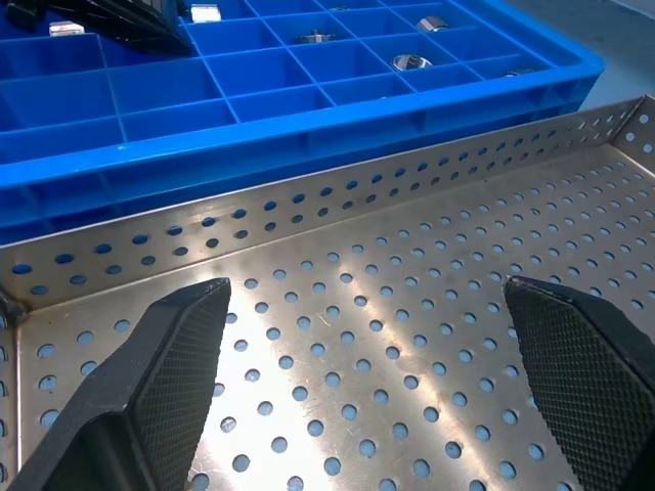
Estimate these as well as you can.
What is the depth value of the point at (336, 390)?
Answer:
7.2 inches
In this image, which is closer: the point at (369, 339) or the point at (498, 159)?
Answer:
The point at (369, 339)
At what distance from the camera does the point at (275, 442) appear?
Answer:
6.6 inches
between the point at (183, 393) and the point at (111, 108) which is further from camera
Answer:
The point at (111, 108)
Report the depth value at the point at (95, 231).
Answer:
7.0 inches
